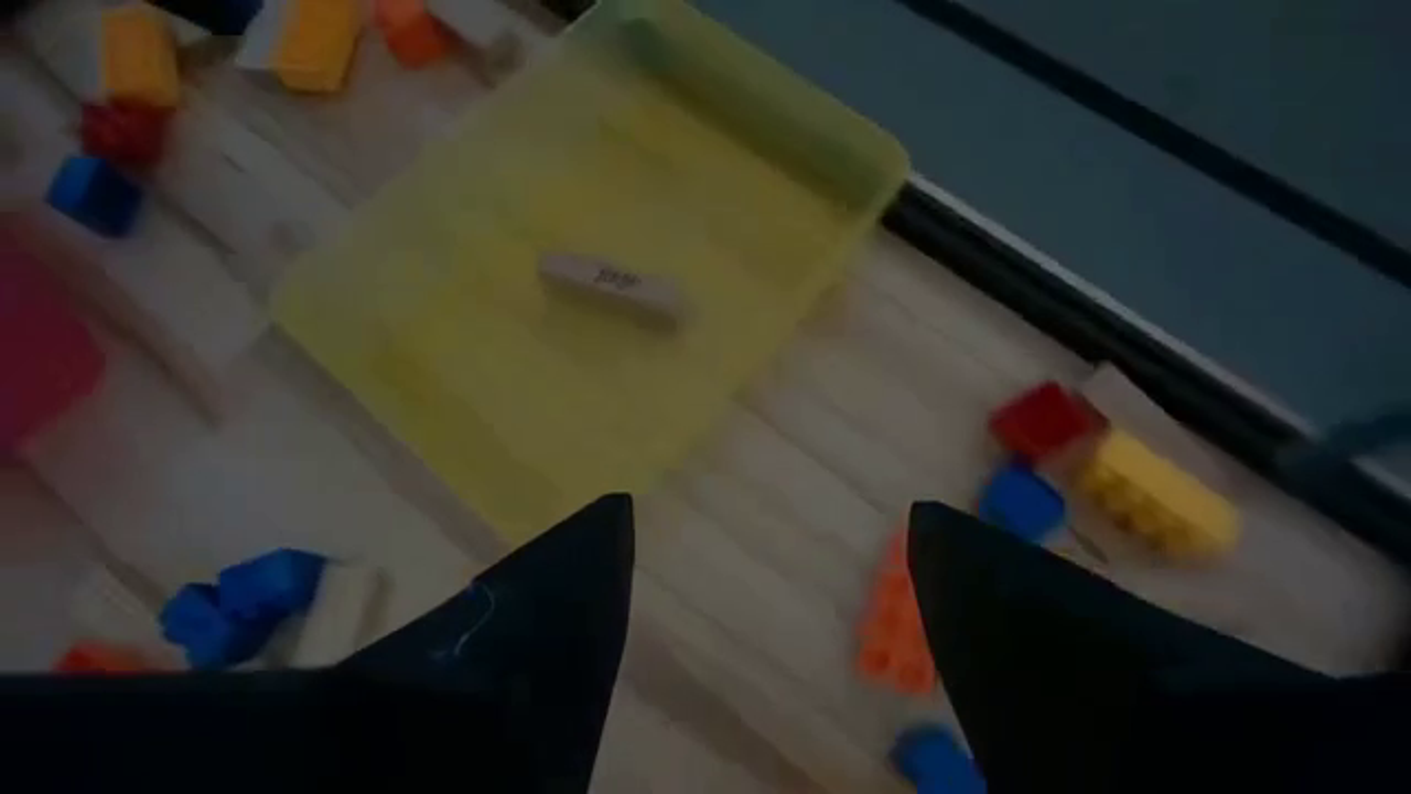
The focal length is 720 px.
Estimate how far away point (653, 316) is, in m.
0.373
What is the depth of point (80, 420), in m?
0.374
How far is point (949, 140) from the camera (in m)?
1.422
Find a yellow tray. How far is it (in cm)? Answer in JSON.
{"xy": [658, 157], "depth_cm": 42.0}
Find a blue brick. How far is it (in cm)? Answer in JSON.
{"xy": [95, 195], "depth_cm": 38.8}
